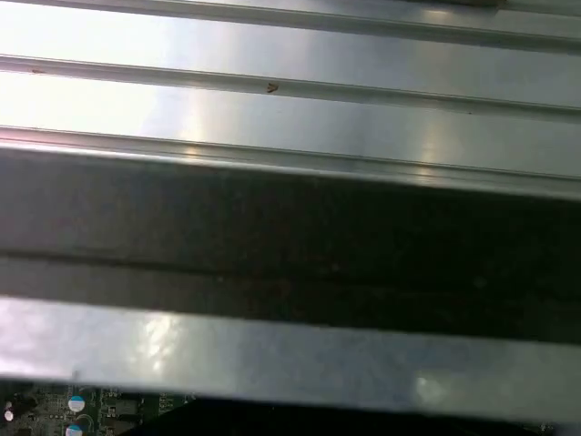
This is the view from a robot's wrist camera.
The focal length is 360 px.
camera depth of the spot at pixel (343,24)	21.2 cm
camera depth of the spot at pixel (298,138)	21.0 cm
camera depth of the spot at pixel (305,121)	21.1 cm
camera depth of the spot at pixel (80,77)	20.7 cm
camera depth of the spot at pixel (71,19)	20.5 cm
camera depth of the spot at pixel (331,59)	21.0 cm
